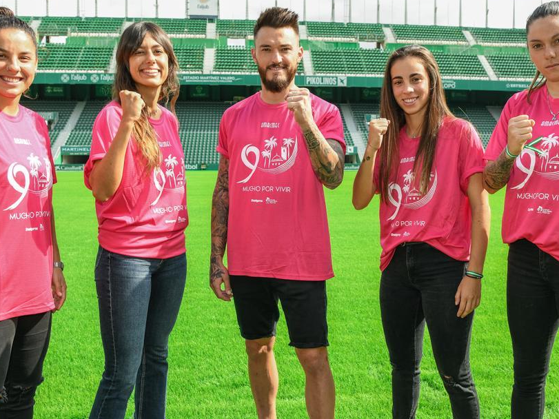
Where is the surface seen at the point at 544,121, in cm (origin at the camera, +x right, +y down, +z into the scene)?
(129, -43, 287)

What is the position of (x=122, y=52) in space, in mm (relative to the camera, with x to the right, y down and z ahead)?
(-809, -808, 3063)

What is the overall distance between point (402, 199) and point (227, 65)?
145 ft

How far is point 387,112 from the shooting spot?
3249 millimetres

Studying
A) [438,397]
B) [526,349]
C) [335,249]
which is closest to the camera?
[526,349]

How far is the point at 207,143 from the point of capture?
40584mm

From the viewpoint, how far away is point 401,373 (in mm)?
3194

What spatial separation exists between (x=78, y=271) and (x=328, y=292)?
11.4ft

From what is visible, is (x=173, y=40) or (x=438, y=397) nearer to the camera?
(x=438, y=397)

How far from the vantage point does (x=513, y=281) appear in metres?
2.89

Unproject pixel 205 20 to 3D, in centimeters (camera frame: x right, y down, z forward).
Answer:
(-632, -1622, 5094)

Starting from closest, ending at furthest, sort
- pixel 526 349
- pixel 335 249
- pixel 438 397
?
pixel 526 349
pixel 438 397
pixel 335 249

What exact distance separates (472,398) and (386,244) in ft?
2.91

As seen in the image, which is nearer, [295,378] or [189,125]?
[295,378]

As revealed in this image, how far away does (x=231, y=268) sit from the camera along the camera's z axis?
11.0ft

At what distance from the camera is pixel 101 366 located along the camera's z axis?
458 cm

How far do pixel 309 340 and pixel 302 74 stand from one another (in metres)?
42.3

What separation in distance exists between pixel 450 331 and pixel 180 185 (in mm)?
1595

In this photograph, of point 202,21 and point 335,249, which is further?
point 202,21

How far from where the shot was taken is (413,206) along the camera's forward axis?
122 inches

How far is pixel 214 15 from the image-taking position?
51.2 metres

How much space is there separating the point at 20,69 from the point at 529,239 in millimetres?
2487

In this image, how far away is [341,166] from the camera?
10.4 feet
